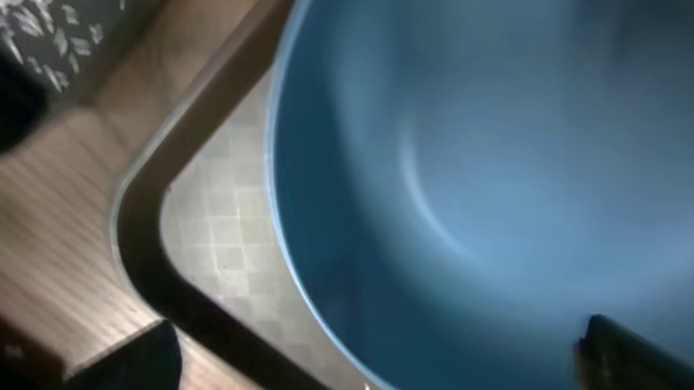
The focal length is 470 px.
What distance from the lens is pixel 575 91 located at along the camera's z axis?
16.8cm

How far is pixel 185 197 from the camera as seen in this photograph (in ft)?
0.626

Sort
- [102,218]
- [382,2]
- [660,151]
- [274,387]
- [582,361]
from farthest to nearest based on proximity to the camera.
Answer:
[274,387]
[102,218]
[660,151]
[382,2]
[582,361]

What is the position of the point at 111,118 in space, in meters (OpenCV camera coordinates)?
(-0.089, -0.029, 0.181)

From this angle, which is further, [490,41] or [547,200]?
[547,200]

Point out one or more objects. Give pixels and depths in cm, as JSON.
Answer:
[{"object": "dark-blue dish", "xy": [549, 147], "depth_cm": 17.6}]

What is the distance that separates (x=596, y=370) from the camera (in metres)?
0.081

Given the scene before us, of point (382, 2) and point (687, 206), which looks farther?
point (687, 206)

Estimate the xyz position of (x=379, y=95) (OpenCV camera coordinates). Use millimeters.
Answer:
(12, -35, 166)

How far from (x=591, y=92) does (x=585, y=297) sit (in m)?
0.087

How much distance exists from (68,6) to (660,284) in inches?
9.99

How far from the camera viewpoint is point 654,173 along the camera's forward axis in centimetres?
17.8

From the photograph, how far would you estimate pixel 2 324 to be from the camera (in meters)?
0.217

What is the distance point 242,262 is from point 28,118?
0.318 feet

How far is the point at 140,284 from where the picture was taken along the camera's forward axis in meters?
0.206

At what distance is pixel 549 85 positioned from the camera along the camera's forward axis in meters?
0.168

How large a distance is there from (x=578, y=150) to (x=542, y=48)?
4.2 centimetres

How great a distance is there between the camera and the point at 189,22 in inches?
6.57
